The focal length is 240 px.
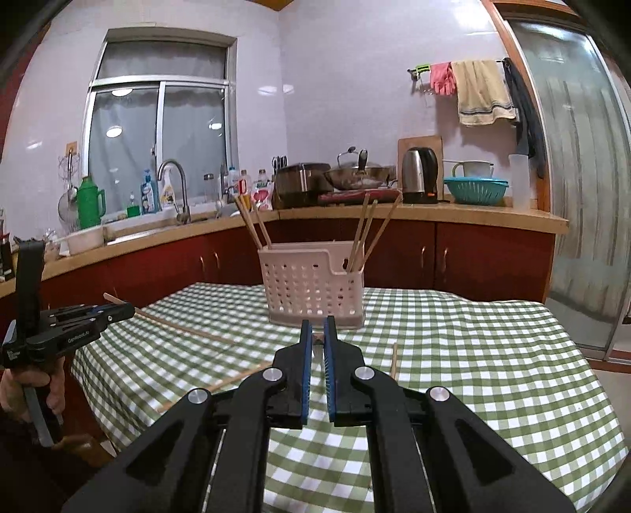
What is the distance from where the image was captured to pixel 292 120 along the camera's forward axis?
1.667 metres

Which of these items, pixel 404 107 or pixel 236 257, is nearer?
pixel 236 257

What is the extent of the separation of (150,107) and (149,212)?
796mm

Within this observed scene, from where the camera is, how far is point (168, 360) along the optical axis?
34.0 centimetres

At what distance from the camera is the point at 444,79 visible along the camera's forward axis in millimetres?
770

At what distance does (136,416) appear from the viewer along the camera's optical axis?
0.687 ft

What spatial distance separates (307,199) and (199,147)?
100.0 cm

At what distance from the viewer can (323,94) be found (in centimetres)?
139.5

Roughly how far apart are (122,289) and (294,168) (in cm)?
96.2

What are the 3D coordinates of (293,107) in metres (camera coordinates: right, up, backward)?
(-0.190, 1.269, -1.622)

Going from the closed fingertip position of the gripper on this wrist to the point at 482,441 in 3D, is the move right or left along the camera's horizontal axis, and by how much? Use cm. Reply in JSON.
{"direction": "right", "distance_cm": 4.5}

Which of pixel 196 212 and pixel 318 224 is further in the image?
pixel 196 212

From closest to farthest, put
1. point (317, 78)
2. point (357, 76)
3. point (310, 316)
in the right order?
point (310, 316), point (357, 76), point (317, 78)

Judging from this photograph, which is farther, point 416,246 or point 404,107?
point 404,107

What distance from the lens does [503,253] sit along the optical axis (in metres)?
0.518

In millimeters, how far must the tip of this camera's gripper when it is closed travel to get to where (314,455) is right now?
158

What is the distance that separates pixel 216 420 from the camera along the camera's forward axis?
2.39 inches

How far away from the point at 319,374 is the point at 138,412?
26.8 centimetres

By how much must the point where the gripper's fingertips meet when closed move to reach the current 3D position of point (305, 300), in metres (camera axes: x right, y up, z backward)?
(-0.022, -0.022, -0.297)

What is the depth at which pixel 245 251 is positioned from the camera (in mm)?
1024

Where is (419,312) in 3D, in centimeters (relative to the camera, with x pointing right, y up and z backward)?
(20.4, -9.1, -45.0)

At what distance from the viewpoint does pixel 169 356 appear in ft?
1.141

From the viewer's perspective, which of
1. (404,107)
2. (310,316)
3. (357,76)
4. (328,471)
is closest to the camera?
(328,471)

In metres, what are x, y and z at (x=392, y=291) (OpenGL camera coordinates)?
(0.192, -0.063, -0.596)

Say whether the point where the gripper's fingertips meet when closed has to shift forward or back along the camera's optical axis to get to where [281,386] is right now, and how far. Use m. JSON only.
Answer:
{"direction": "back", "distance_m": 0.056}

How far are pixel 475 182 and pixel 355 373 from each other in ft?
3.087

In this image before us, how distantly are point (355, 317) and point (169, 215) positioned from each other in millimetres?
1313
